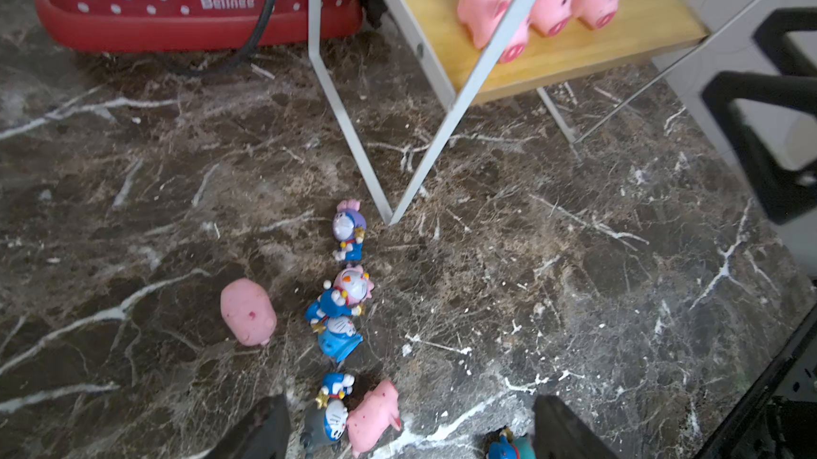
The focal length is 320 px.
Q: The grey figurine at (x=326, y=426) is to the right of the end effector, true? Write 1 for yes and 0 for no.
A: 0
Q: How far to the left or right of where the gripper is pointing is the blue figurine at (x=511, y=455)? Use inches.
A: 3.2in right
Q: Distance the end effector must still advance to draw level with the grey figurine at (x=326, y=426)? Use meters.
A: 0.074m
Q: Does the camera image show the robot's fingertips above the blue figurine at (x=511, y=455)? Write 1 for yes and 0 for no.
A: 1
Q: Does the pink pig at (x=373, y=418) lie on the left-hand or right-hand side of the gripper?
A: left
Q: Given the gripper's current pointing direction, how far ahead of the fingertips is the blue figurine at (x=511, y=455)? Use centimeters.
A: 8.5cm
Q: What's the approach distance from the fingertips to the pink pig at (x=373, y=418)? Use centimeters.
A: 8.1cm
